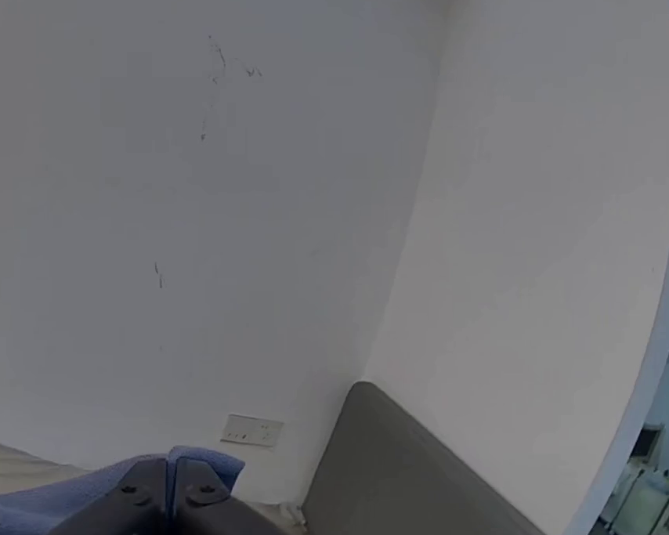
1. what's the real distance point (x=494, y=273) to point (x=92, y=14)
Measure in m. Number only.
1.177
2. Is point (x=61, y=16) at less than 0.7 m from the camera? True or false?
False.
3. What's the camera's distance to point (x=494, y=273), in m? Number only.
0.995
